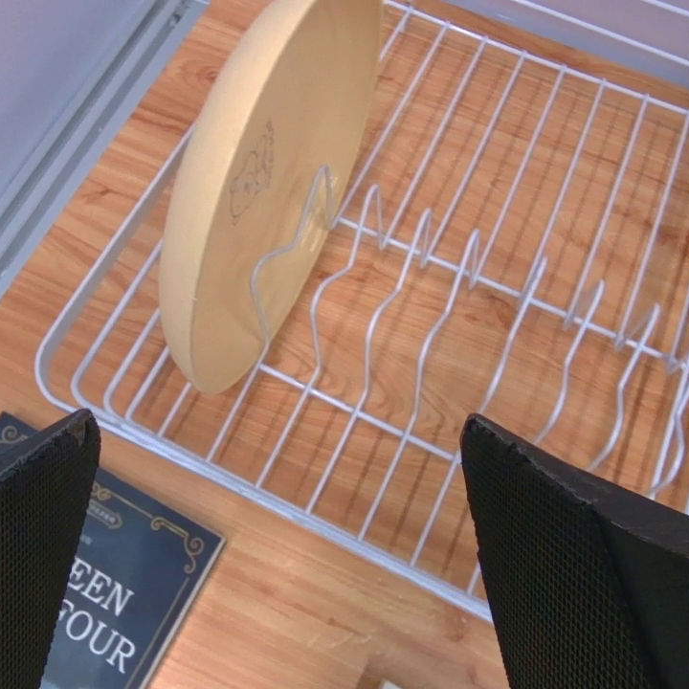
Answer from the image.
Input: Would a gripper starting at the right edge of the image have more or less risk of hitting the dish rack at (589, 256) than one at the left edge?
Output: More
Input: If this image were split down the middle into two tiles, which tile would lack the blue book at (146, 551), right or left?
Output: Right
Input: Which way, left or right, should the blue book at (146, 551) be pushed, as seen from the camera, to bring it to the middle of the picture?
Output: Right
Input: Which way should the camera pan to push the dish rack at (589, 256) out of the frame as quickly as possible: left or right?
Output: Left
